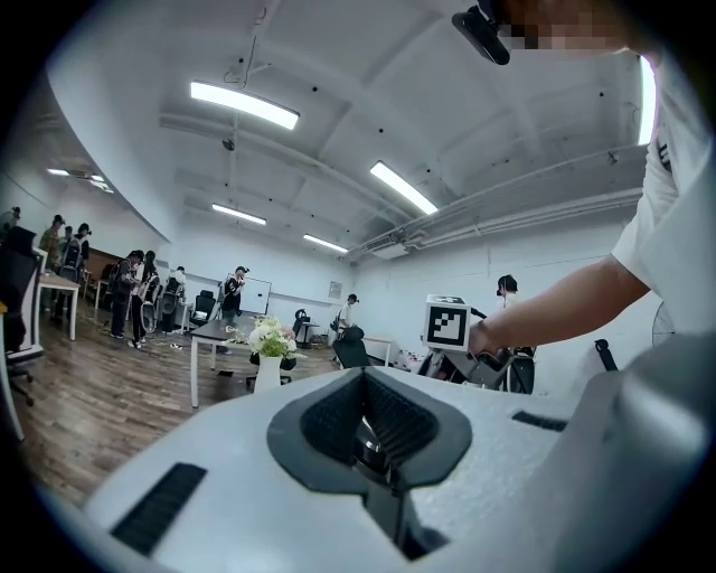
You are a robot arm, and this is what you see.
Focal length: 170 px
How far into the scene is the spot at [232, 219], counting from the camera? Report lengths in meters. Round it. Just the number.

3.9

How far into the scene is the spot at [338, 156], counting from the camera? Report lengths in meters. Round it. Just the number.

2.5

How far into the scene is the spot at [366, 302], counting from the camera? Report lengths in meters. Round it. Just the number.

5.3

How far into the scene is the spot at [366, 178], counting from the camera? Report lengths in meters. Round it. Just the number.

2.9

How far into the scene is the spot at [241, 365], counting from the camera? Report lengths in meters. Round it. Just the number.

2.4

